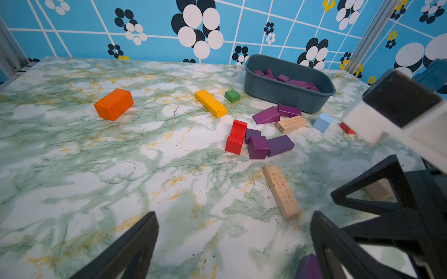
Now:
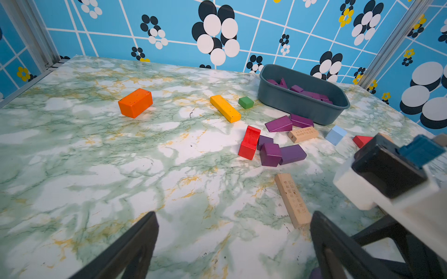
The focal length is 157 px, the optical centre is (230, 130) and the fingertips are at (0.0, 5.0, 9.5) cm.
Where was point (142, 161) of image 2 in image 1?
[124, 166]
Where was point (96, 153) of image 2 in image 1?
[73, 161]
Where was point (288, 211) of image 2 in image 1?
[277, 203]
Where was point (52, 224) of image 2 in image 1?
[25, 242]
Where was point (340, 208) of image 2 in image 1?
[328, 195]
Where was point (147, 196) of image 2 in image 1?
[130, 201]
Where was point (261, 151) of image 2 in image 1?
[248, 144]
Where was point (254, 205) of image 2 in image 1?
[242, 200]
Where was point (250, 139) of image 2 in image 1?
[237, 134]
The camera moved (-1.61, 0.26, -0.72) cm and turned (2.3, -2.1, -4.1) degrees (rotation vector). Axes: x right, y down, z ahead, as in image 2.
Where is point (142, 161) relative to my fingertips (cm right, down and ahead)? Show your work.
Same point in image 1: (124, 166)
Lens distortion: small
Without the rotation = (124, 166) rotated by (-2.3, 2.1, 4.1) degrees = (129, 164)
Disparity in x = 129 − 142 = -13 px
Pixels from centre = 129 − 230 = -101 px
Depth = (focal length × move right − pixels from centre × move ahead) / disparity = (157 × (-1.61) − (-101) × (-0.72)) / (-13) = (-252.77 − 72.72) / (-13) = -325.49 / (-13) = 25.0 cm
Right of the camera ≈ -14.2 cm
Down from the camera ≈ 4.7 cm
From the fingertips = (right, down, depth) − fingertips = (-14.2, 4.7, 25.0) − (0.0, 5.0, 9.5) = (-14.2, -0.3, 15.5) cm
Between the fingers? no
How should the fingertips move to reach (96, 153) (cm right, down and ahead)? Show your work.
Same point in image 1: (73, 161)
Lens distortion: small
Without the rotation = (73, 161) rotated by (-2.3, 2.1, 4.1) degrees = (81, 156)
Disparity in x = 81 − 96 = -15 px
Pixels from centre = 81 − 230 = -149 px
Depth = (focal length × move right − pixels from centre × move ahead) / disparity = (157 × (-1.61) − (-149) × (-0.72)) / (-15) = (-252.77 − 107.28) / (-15) = -360.05 / (-15) = 24.0 cm
Right of the camera ≈ -20.7 cm
Down from the camera ≈ 3.2 cm
From the fingertips = (right, down, depth) − fingertips = (-20.7, 3.2, 24.0) − (0.0, 5.0, 9.5) = (-20.7, -1.8, 14.5) cm
Between the fingers? no
